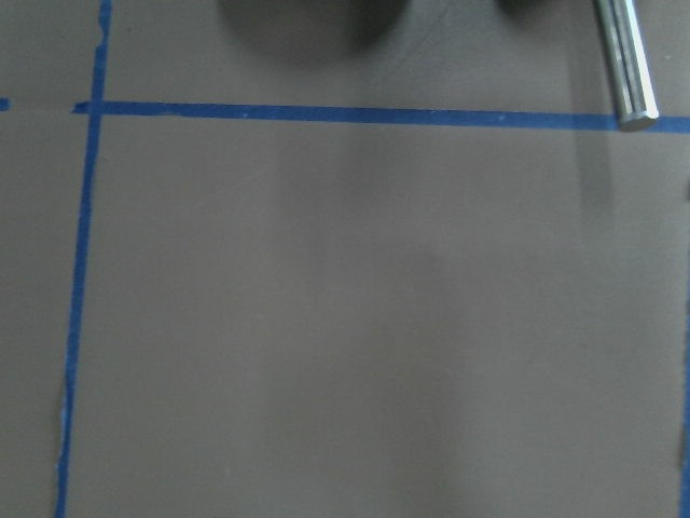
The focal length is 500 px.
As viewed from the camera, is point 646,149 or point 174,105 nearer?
point 646,149

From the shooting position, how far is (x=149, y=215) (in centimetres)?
35.2

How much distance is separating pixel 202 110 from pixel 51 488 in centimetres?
29.0

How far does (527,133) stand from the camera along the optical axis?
0.314 m

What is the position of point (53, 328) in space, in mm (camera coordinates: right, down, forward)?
(-212, 51, 360)

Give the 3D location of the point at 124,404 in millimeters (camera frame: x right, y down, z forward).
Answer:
(-155, 103, 349)

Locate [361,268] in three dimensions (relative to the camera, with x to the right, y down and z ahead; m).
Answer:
(0.010, 0.007, 0.327)

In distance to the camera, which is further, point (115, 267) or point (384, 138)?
point (115, 267)

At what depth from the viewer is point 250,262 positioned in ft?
1.112

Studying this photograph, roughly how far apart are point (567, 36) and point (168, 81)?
0.269 meters

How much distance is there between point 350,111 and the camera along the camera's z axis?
0.333m

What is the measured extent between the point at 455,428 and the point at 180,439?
0.185m

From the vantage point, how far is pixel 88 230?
0.359 metres

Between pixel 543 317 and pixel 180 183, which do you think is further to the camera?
pixel 180 183

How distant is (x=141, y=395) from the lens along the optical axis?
1.139 feet

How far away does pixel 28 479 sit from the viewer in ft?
1.178

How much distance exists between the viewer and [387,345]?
32.2cm

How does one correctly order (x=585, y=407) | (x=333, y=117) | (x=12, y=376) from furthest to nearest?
(x=12, y=376) > (x=333, y=117) > (x=585, y=407)

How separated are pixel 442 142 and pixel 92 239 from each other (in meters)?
0.255

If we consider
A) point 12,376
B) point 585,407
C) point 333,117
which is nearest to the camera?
point 585,407

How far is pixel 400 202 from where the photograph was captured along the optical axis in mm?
325

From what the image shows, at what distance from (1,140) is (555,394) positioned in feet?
1.408

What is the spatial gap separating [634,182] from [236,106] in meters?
0.262
